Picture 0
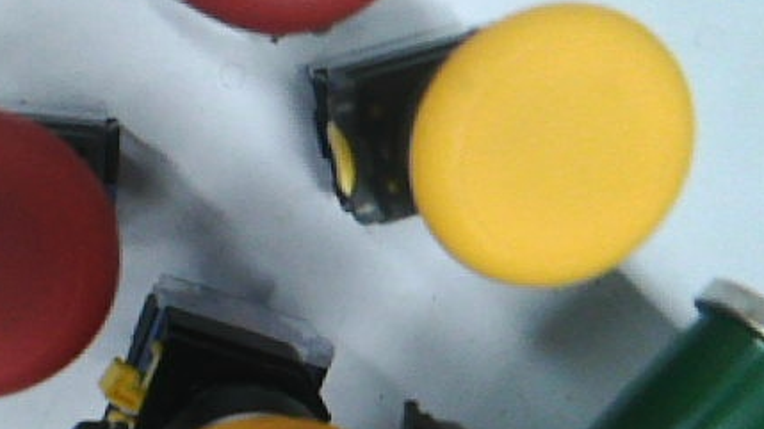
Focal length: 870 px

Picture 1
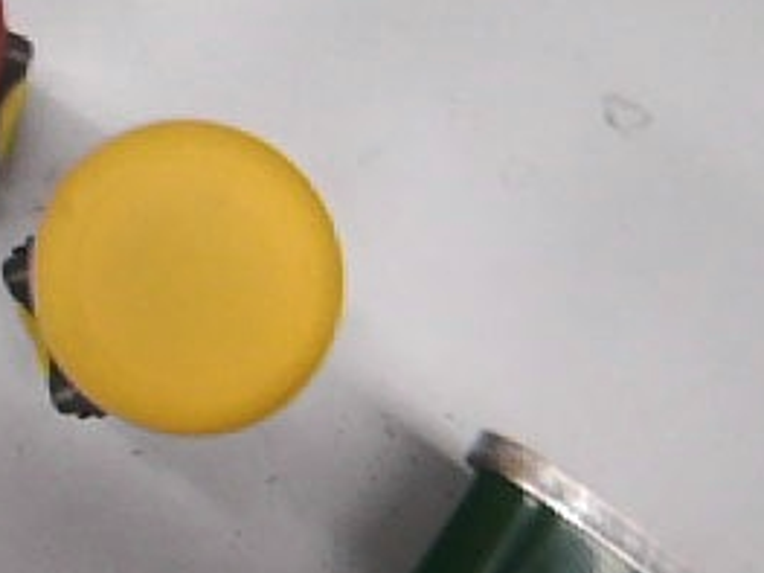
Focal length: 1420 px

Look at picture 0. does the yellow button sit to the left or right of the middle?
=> Right.
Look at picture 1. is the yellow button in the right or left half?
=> Left.
